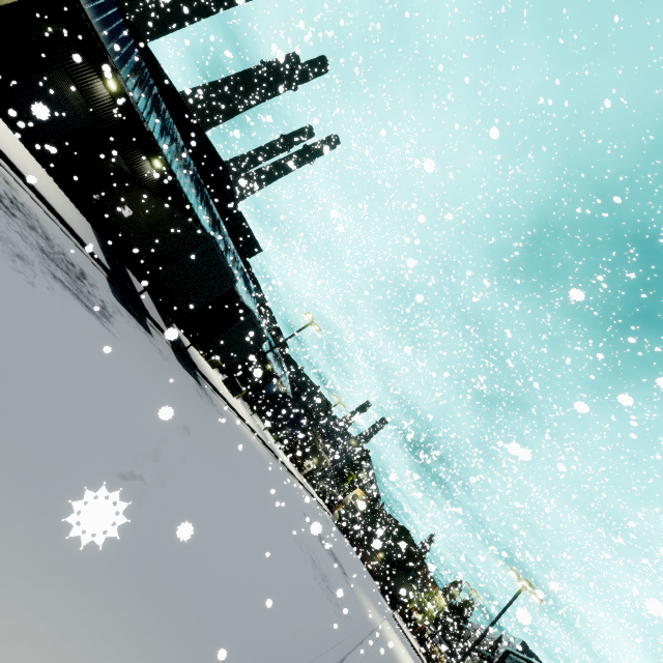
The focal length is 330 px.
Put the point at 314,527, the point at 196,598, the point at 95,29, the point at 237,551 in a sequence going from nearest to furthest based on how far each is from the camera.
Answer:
1. the point at 314,527
2. the point at 196,598
3. the point at 237,551
4. the point at 95,29

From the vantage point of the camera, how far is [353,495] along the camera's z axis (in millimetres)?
70812

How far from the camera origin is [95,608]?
3352 millimetres

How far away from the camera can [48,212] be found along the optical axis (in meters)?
11.7

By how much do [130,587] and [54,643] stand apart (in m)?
1.28

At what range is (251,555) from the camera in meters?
8.54

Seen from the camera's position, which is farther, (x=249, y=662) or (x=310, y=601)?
(x=310, y=601)

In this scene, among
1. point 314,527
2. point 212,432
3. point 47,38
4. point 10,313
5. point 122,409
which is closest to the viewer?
point 314,527

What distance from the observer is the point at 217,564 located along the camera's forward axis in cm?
646

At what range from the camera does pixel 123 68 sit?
17375mm

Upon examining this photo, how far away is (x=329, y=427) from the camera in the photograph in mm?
65562

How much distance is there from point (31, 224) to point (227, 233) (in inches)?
889

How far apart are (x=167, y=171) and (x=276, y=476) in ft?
80.1

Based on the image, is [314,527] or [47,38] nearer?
[314,527]

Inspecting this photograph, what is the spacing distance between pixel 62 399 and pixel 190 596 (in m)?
3.59

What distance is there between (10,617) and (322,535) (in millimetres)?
28713

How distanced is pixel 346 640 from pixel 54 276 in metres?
14.8

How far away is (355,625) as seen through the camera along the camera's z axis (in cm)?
1554

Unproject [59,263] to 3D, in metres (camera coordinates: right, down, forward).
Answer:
(-7.75, -1.93, 9.45)

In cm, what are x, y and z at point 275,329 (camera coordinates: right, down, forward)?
(-948, -26, 5566)

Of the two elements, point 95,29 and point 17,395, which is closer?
point 17,395

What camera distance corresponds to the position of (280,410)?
177ft

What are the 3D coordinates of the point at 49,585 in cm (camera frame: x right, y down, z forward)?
(-260, 234, 305)
